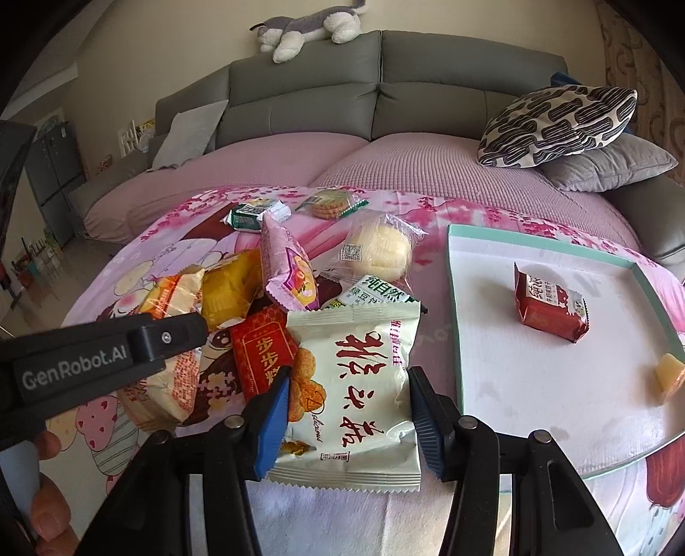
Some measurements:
[request] Could you estimate how far the wrapped round pastry @ [377, 248] is from the camera, in inches?
[reply] 8.5
[request] Determine the distance from the surface at [365, 440] to the surface at [534, 411]. (in inches)
[reply] 4.9
[request] What's the z-distance of the red packet @ [549, 308] from the camera, in inches?
[reply] 6.2
[request] Please report the distance between the lens and the surface at [481, 247]. (in inches)
[reply] 9.7
